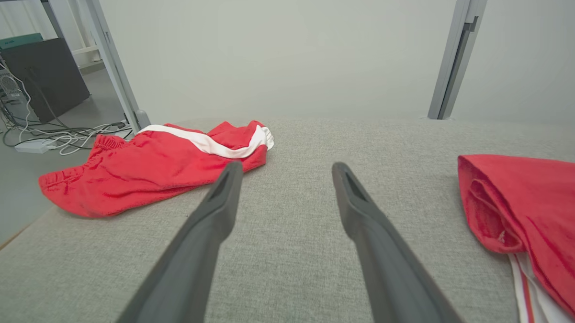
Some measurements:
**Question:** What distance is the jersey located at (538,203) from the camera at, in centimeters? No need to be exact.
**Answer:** 17 cm

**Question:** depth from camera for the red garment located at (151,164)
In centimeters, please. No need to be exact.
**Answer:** 27 cm

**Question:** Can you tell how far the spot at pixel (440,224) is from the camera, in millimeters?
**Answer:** 199 mm

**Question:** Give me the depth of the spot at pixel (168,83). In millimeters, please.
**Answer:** 779 mm

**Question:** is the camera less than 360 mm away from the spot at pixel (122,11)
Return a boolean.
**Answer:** false

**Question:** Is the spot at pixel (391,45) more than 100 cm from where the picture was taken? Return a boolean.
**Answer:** false

